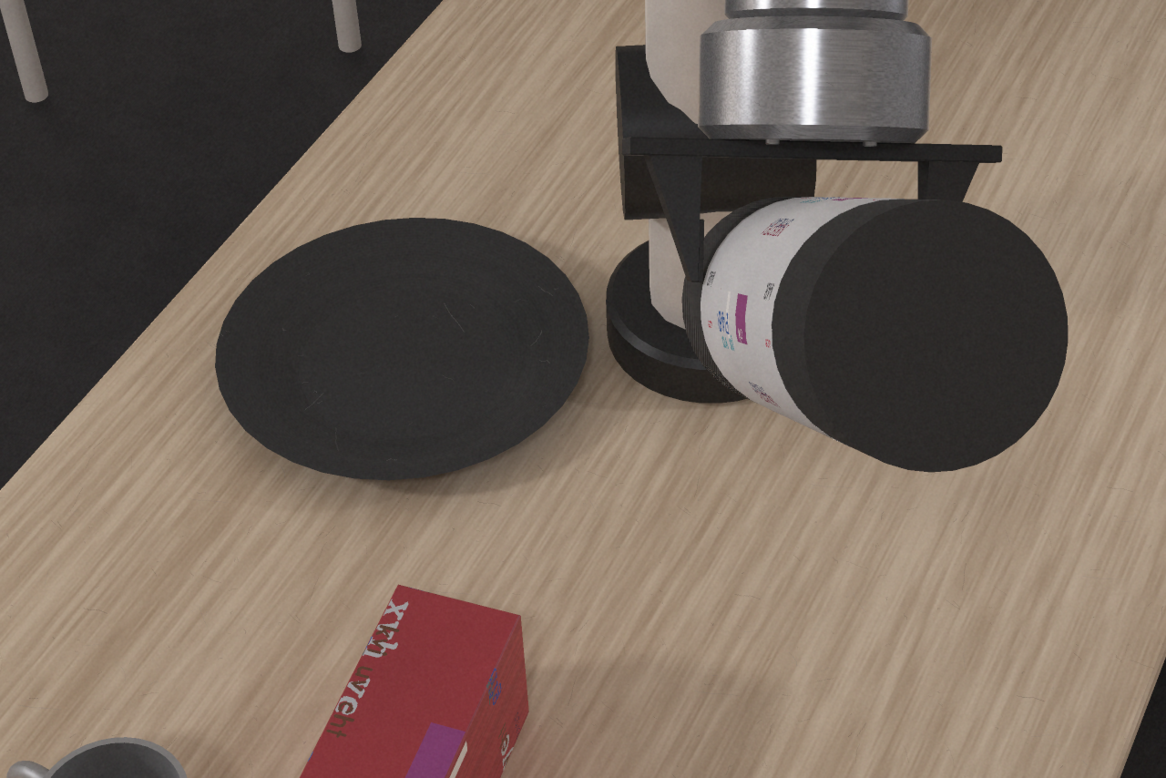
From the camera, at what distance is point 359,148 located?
1.39m

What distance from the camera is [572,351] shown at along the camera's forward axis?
4.016 ft

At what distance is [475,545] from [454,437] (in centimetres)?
7.4

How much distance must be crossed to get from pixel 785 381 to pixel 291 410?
633mm

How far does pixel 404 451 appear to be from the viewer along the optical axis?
1185 mm

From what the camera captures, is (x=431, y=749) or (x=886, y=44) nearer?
(x=886, y=44)

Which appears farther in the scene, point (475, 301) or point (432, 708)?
point (475, 301)

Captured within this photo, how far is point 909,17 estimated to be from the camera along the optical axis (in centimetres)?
146.9

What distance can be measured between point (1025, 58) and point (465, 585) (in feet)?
1.89

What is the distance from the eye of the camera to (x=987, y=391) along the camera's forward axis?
0.59 m

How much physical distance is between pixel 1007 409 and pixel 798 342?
0.204 ft

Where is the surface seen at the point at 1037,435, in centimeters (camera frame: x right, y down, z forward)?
(25.5, 2.6, 119.2)

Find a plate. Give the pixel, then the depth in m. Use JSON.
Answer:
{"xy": [402, 349], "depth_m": 1.250}

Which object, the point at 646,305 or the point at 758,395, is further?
the point at 646,305

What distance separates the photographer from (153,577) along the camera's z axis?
1.14 meters

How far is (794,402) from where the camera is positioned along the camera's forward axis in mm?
626

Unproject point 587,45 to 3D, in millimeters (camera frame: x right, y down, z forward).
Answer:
(3, -237, 1459)

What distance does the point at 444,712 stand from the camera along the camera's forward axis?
97.4 centimetres
